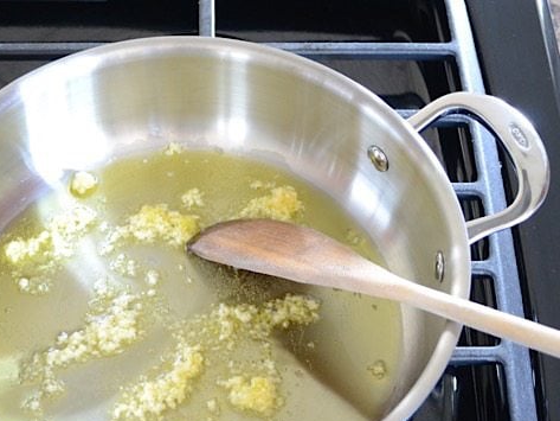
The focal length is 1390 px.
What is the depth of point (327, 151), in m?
0.757
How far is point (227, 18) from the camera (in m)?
0.807
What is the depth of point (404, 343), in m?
0.699
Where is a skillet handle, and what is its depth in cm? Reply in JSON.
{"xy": [514, 147], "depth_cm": 66.0}
